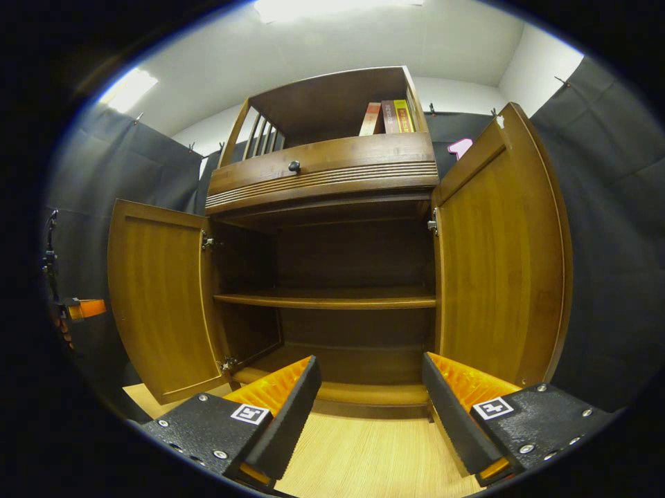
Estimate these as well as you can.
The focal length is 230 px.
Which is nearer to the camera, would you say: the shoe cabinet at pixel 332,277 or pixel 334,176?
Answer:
Should be pixel 334,176.
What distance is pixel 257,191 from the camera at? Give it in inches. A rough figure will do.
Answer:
Its depth is about 19 inches.
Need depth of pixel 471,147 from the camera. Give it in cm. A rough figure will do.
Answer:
19 centimetres from the camera.
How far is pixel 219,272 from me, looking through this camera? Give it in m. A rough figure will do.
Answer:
About 0.58 metres from the camera.
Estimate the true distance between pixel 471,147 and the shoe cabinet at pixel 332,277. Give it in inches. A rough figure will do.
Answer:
Roughly 28 inches in a straight line.
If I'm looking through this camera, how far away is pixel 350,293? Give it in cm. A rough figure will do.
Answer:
I'd say 57 centimetres.
